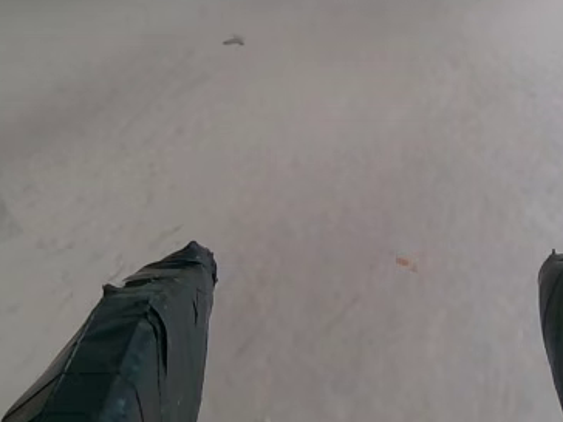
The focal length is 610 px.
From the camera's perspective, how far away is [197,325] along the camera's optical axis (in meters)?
0.09

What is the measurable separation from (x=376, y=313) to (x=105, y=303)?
12.7cm

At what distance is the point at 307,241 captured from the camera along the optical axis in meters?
0.20

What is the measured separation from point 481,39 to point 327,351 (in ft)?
0.55

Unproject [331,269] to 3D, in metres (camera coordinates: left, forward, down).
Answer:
(-0.017, 0.199, 0.019)

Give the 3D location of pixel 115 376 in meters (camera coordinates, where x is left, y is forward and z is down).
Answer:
(0.017, 0.063, 0.017)

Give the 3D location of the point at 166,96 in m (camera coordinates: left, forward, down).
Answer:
(0.044, 0.239, -0.044)

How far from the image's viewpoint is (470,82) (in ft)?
0.83

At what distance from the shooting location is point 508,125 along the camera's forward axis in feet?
0.79

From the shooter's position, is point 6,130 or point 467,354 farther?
point 6,130

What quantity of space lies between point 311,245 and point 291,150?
1.65 inches

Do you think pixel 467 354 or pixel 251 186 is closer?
pixel 467 354

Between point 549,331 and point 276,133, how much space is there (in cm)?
15.2

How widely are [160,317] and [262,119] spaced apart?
0.17 meters

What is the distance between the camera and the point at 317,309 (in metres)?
0.19

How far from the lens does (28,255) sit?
0.20m

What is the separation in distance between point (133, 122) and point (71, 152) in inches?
0.98

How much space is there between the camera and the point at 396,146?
0.23 m

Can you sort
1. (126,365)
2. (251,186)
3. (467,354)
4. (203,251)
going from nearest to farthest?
1. (126,365)
2. (203,251)
3. (467,354)
4. (251,186)

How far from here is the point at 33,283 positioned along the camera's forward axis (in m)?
0.19

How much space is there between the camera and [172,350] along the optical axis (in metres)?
0.08

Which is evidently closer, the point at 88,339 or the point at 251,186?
the point at 88,339

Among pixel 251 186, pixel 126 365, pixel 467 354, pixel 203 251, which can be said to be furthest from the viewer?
pixel 251 186
